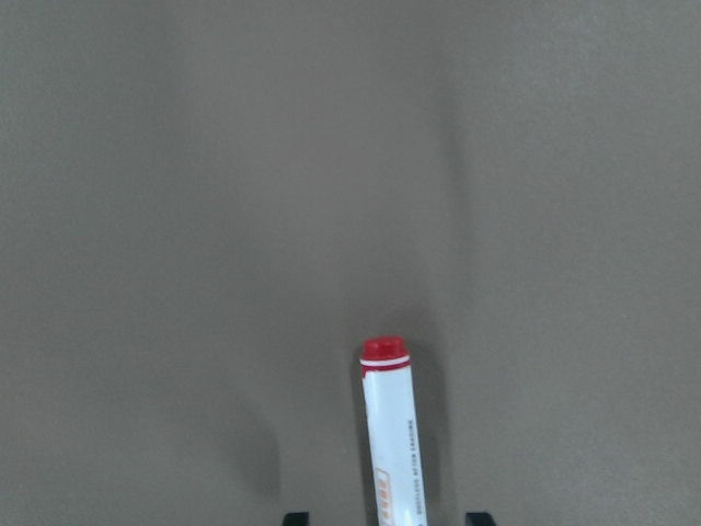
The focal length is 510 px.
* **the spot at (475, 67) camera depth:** 16.6 cm
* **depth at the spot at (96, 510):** 17.5 cm
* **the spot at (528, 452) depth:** 16.9 cm
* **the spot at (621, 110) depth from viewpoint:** 16.4 cm
